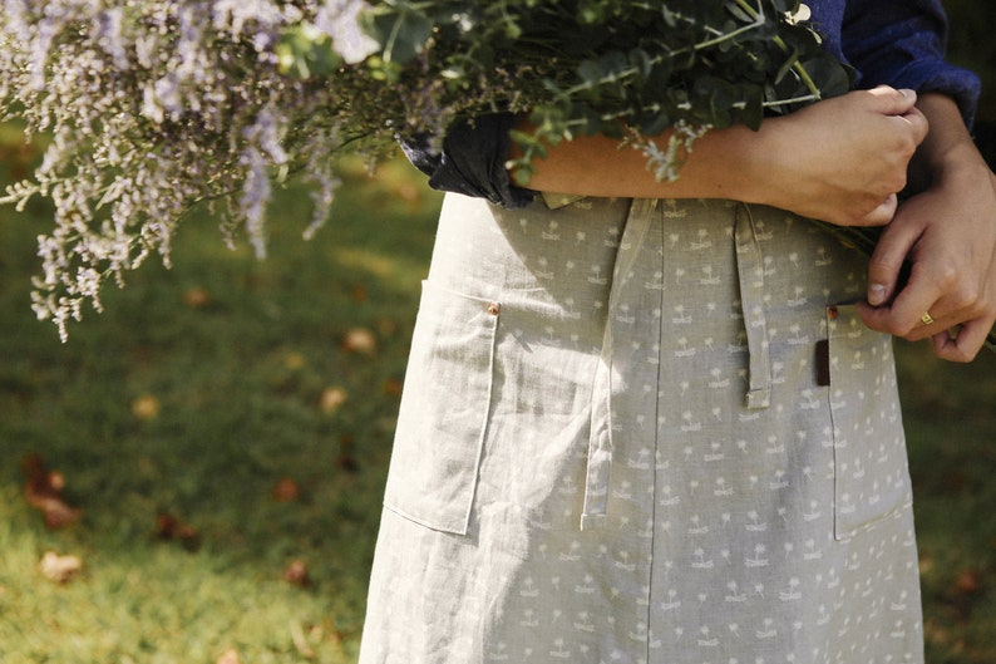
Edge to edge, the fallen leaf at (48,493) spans 6 centimetres.
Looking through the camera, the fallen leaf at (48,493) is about 209 centimetres away.
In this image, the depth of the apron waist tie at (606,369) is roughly 111 centimetres.
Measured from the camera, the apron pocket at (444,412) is 117 centimetres away.
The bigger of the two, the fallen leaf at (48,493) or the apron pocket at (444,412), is the apron pocket.
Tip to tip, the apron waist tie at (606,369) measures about 24 centimetres.
